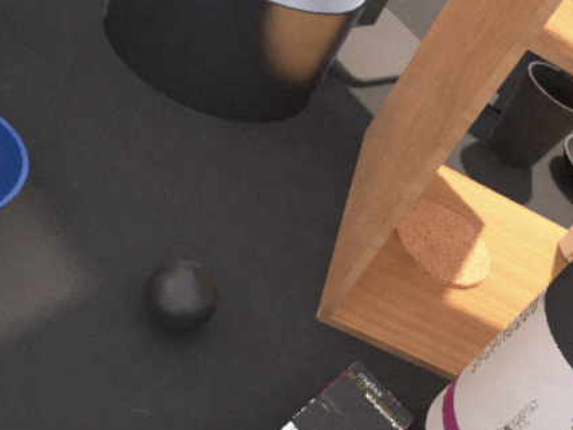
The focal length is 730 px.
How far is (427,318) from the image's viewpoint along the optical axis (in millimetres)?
530

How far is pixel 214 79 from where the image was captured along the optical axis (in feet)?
1.885

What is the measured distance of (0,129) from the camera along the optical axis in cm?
46.3

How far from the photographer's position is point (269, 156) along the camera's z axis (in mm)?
596

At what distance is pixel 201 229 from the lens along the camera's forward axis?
511 millimetres

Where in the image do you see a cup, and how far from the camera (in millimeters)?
[538,117], 695 millimeters

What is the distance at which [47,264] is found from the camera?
445 mm

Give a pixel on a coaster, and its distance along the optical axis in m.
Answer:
[443,245], 0.589 m

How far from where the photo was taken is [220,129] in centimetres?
59.3
